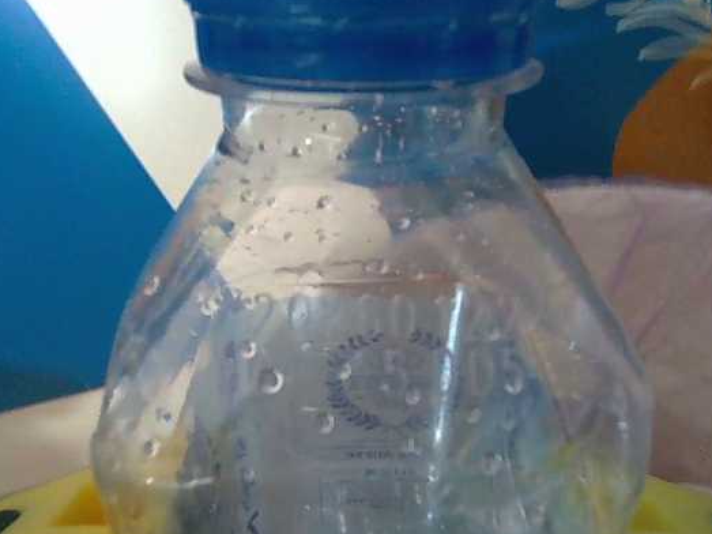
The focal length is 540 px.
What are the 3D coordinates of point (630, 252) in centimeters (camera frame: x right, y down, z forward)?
(12.9, -0.7, 24.8)

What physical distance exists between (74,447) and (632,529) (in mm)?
574

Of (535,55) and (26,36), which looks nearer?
(26,36)

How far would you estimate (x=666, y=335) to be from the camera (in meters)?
0.277

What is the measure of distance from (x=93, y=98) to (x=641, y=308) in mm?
298

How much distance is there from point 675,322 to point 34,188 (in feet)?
1.161

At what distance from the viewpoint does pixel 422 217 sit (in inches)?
5.55

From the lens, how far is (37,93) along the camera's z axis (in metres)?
0.263

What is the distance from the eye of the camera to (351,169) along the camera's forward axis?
0.444 feet

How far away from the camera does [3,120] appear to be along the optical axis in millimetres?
272

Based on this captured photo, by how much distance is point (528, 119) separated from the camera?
30.1 centimetres

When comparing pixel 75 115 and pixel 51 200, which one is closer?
pixel 75 115

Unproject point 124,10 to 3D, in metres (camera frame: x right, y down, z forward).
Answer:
(-0.104, -0.116, 0.239)

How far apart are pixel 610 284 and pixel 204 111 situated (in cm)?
22.6

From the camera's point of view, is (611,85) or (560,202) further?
(611,85)

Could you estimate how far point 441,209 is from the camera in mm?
147

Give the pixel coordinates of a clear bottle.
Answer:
(376, 388)

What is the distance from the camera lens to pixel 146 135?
11.28 inches
